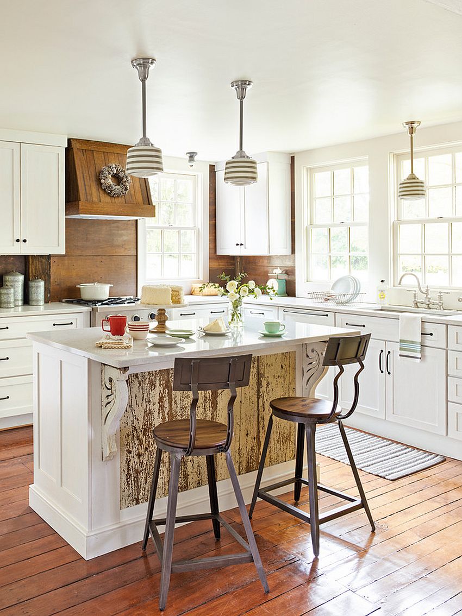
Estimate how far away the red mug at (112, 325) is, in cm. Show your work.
Endpoints: (101, 325), (126, 325)
Real size ≈ 13.3 cm
Apparent size = 126 − 101 = 25 px
Focal length ≈ 570 px
Distance from the camera = focal length × real size / apparent size = 570 × 13.3 / 25 = 303.2 cm
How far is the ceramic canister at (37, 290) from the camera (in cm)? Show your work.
Endpoints: (36, 278), (36, 306)
Real size ≈ 26.1 cm
Apparent size = 306 − 278 = 28 px
Distance from the camera = focal length × real size / apparent size = 570 × 26.1 / 28 = 531.3 cm
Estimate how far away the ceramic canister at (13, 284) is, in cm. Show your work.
Endpoints: (14, 271), (14, 306)
Real size ≈ 33.1 cm
Apparent size = 306 − 271 = 35 px
Distance from the camera = focal length × real size / apparent size = 570 × 33.1 / 35 = 539.1 cm
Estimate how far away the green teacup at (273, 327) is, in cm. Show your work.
Endpoints: (263, 327), (285, 327)
Real size ≈ 12.3 cm
Apparent size = 285 − 263 = 22 px
Distance from the camera = focal length × real size / apparent size = 570 × 12.3 / 22 = 318.7 cm
